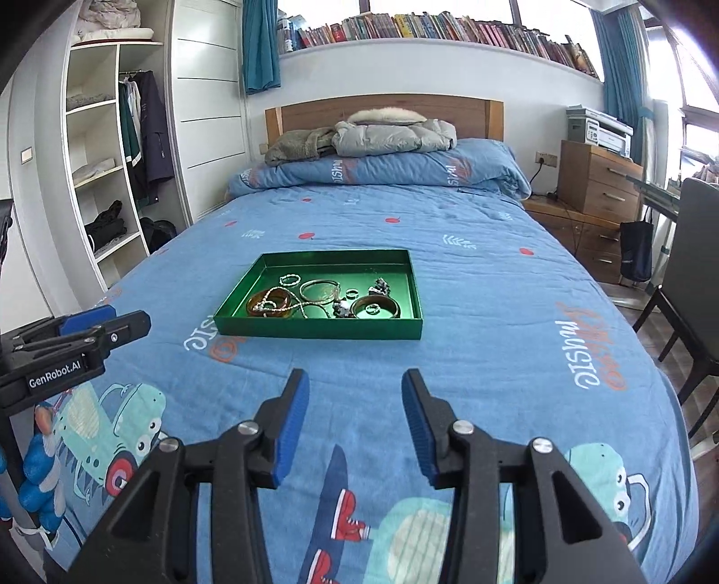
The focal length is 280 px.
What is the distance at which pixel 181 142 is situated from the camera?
1137 mm

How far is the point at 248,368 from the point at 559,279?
611mm

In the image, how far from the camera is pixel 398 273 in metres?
0.508

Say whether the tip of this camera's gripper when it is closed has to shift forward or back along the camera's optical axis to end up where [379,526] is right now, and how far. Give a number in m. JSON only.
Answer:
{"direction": "forward", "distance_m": 0.046}

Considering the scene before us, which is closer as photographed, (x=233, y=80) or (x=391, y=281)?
(x=391, y=281)

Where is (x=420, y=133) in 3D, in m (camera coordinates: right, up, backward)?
(0.310, 0.809, -1.120)

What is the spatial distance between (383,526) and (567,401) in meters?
0.250

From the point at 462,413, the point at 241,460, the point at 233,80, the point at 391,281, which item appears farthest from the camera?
the point at 233,80

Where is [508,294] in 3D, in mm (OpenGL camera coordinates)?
(272, 13, -438)

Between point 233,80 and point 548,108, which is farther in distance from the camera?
point 233,80

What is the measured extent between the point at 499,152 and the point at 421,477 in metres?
1.470

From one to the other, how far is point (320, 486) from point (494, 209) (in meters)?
1.051

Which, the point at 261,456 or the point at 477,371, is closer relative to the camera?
the point at 261,456

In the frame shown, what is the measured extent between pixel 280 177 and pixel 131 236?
33.60 inches

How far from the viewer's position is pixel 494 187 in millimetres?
1126

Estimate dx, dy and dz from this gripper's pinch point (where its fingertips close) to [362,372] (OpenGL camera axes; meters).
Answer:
(0.007, -0.047, -0.190)

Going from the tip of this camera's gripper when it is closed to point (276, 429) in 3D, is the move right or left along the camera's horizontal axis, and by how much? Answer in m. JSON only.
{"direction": "left", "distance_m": 0.026}

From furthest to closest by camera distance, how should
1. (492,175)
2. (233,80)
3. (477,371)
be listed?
(233,80)
(492,175)
(477,371)

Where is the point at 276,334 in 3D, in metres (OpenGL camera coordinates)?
(-0.112, -0.045, -0.376)

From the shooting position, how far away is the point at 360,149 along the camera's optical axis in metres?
1.162

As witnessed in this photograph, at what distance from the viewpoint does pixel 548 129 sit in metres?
1.208

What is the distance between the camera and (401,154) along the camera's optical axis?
3.831 feet

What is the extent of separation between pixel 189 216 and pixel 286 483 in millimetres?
1630

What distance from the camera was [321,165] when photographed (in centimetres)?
123.7

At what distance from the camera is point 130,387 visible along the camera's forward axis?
30.1 centimetres

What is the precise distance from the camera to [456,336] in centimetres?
36.2

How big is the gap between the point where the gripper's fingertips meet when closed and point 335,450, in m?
0.154
